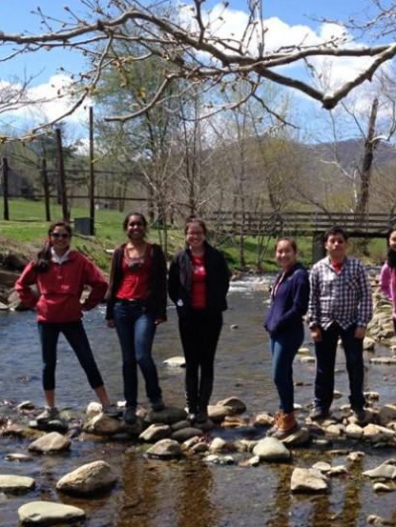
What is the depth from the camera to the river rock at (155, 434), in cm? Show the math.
Edges: (139, 438), (170, 427)
Real span parallel to the image plane ≈ 32.5 cm
Span in pixels = sqrt((170 - 139)^2 + (438 - 427)^2) = 33 px
Focal length ≈ 780 px
Depth = focal length * real span / span in pixels = 780 * 32.5 / 33 = 768.2 cm
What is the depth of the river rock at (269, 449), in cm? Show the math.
Edges: (252, 451), (290, 452)
Real span parallel to the image plane ≈ 34.9 cm
Span in pixels = sqrt((290 - 252)^2 + (452 - 451)^2) = 38 px
Depth = focal length * real span / span in pixels = 780 * 34.9 / 38 = 716.4 cm
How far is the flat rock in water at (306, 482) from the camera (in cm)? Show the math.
Edges: (289, 483), (328, 483)
Real span parallel to the image plane ≈ 31.6 cm
Span in pixels = 328 - 289 = 39 px
Depth = focal length * real span / span in pixels = 780 * 31.6 / 39 = 632.0 cm
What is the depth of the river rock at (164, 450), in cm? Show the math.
Edges: (145, 451), (183, 451)
Real span parallel to the image plane ≈ 34.8 cm
Span in pixels = 183 - 145 = 38 px
Depth = focal length * real span / span in pixels = 780 * 34.8 / 38 = 714.3 cm
